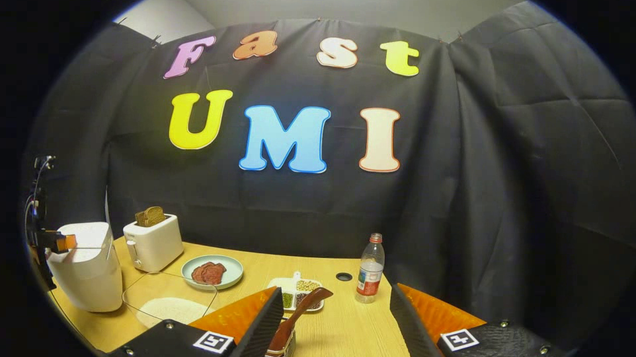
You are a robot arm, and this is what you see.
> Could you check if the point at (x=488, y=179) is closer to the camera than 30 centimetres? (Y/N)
N
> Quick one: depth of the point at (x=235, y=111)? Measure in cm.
83.3 centimetres
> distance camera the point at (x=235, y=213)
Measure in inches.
33.0 inches
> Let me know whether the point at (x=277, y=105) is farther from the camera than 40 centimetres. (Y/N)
Y
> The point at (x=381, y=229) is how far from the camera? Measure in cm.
83.5 centimetres
